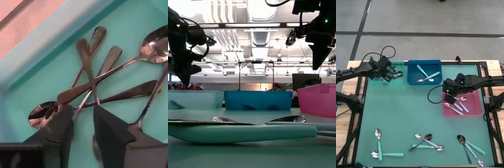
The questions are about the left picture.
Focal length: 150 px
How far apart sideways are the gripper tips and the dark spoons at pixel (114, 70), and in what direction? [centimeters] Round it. 5 cm to the right, approximately.
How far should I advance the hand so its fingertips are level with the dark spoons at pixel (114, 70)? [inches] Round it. Around 4 in forward.
